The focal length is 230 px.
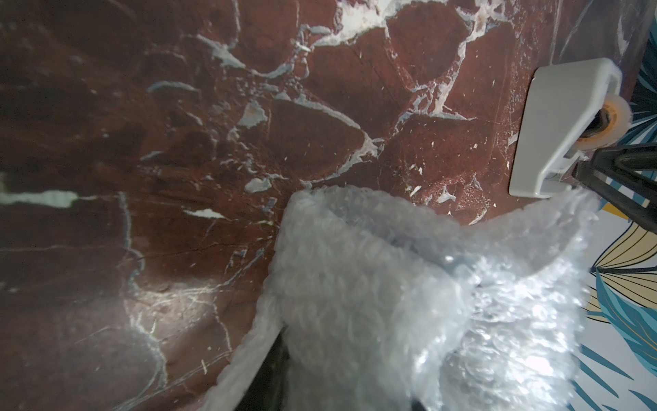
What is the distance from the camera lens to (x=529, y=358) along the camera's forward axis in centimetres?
9.2

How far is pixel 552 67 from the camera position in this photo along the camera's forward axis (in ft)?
0.734

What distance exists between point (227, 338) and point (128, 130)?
106 millimetres

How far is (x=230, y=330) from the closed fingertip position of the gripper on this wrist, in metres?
0.064

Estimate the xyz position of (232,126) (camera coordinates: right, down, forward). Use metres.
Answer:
(-0.044, -0.034, 0.108)

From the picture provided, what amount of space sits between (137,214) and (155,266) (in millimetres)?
24

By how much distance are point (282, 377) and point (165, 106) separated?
0.346 feet

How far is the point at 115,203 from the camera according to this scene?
93 mm

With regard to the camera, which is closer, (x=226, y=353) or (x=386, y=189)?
(x=226, y=353)

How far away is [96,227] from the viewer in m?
0.092

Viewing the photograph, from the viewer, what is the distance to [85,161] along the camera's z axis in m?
0.087

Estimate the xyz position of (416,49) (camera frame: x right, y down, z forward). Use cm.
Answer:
(5.9, -9.5, 15.1)

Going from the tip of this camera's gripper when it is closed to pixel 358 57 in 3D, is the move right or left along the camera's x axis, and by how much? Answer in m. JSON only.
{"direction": "right", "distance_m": 0.018}

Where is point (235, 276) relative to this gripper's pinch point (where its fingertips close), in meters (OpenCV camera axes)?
(-0.049, -0.015, 0.027)

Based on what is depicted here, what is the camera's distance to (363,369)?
0.209 feet

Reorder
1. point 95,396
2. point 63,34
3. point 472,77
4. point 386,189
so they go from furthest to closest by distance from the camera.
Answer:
point 472,77, point 386,189, point 95,396, point 63,34

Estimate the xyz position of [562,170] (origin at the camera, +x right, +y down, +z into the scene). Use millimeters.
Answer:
(234, -32, 228)

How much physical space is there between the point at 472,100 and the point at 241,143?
0.186m

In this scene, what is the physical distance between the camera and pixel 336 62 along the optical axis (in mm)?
126

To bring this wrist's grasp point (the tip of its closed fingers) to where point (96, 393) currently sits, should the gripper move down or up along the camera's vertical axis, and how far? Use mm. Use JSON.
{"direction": "down", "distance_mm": 29}

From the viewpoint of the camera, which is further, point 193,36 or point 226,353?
point 226,353

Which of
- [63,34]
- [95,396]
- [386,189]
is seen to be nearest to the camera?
[63,34]

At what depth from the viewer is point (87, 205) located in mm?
89

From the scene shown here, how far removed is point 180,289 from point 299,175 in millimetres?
79

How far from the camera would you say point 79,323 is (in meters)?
0.095

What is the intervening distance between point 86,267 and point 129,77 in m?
0.073

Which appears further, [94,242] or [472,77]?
[472,77]
